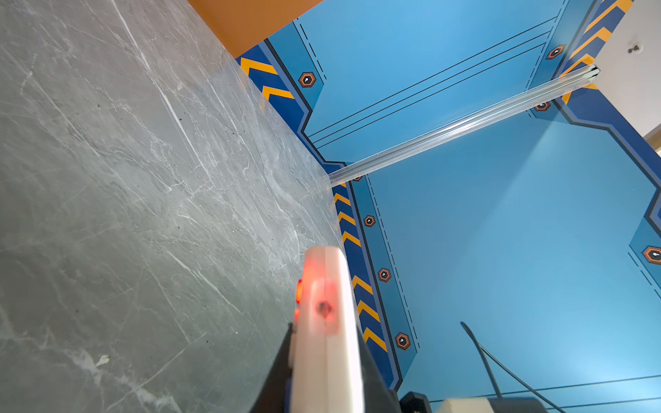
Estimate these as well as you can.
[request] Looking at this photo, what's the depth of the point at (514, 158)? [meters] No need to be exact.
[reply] 0.81 m
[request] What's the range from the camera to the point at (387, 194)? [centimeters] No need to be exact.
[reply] 95 cm
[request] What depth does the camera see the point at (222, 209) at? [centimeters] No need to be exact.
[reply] 33 cm
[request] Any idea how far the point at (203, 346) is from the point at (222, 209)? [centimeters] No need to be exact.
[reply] 16 cm
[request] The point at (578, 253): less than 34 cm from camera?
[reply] no
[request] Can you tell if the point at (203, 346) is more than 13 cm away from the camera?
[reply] yes
